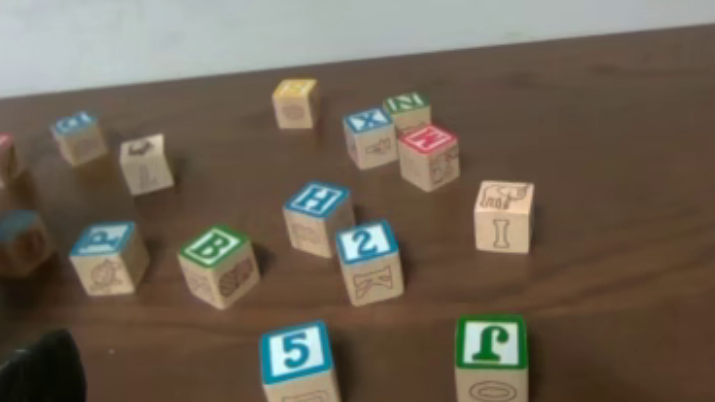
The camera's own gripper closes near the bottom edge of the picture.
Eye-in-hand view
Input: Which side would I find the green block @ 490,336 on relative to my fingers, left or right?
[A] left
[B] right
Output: [B] right
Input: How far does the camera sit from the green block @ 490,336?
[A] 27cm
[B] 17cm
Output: [A] 27cm
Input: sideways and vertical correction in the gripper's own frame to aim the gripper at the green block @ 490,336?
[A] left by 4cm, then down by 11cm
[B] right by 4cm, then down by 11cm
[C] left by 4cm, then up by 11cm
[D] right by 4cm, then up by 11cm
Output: [B] right by 4cm, then down by 11cm
